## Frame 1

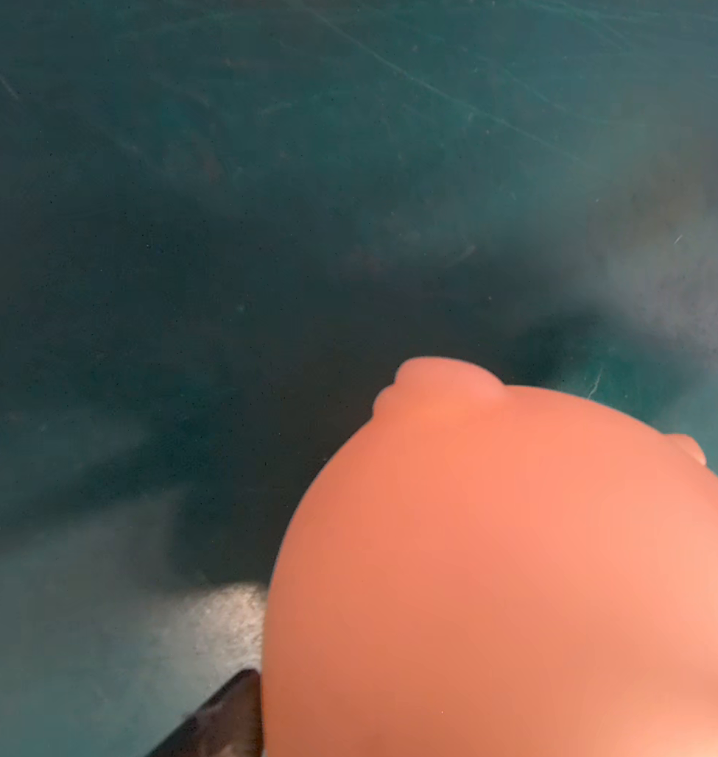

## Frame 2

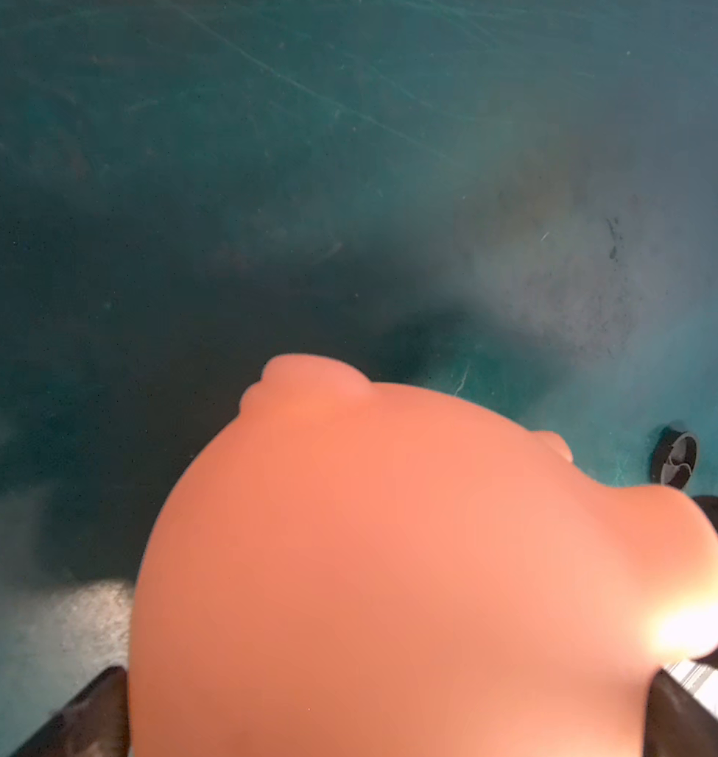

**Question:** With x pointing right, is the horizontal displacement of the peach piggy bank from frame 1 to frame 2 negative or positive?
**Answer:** negative

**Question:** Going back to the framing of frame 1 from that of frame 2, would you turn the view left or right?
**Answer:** left

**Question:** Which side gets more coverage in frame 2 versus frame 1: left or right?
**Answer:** right

